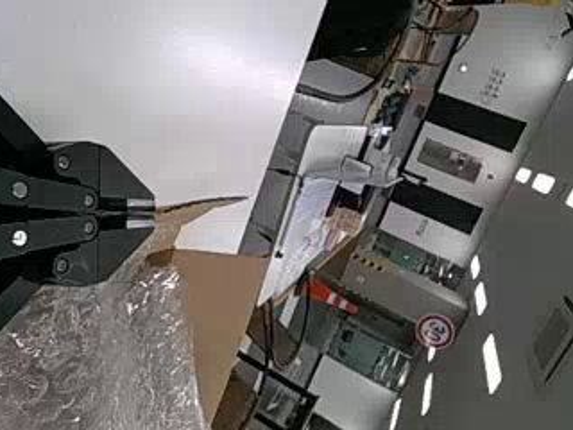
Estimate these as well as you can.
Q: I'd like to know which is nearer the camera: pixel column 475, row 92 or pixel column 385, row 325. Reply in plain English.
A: Should be pixel column 475, row 92.
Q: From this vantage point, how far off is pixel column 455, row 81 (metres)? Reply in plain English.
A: Looks like 8.75 m.
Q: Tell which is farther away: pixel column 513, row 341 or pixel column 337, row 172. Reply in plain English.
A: Probably pixel column 513, row 341.
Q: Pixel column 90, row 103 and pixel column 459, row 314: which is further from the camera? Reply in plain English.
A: Pixel column 459, row 314, I'd say.
